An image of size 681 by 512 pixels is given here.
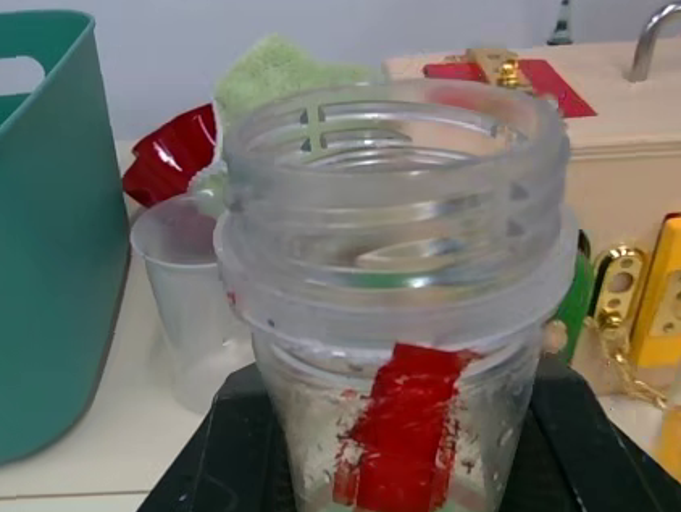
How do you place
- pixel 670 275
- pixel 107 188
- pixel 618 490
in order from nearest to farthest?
pixel 618 490 → pixel 670 275 → pixel 107 188

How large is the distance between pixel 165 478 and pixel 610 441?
0.046 metres

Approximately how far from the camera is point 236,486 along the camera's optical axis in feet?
0.199

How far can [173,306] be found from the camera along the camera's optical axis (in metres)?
0.281

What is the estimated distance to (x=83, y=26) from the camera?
1.255ft

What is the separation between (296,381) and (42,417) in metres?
0.257

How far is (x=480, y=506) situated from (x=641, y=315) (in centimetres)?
23.1

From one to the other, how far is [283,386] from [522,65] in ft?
0.932

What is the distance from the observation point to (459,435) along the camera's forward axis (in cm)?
6.4

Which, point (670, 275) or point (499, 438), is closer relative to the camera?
point (499, 438)

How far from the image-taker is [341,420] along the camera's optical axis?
6.4cm

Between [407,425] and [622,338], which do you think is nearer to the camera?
[407,425]

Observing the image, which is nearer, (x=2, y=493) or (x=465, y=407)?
(x=465, y=407)

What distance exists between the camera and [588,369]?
290 millimetres

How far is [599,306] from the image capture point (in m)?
0.274

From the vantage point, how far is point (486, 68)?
297 millimetres

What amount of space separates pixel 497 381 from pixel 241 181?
0.108 ft

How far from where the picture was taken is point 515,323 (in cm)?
6.2

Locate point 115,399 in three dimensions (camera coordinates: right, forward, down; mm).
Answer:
(-118, 326, 75)

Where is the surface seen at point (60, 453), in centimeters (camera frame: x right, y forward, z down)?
(-13.5, 29.7, 9.5)

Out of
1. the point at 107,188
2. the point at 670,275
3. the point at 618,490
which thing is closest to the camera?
the point at 618,490

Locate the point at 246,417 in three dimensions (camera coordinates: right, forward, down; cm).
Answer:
(-1.1, 7.0, 1.8)
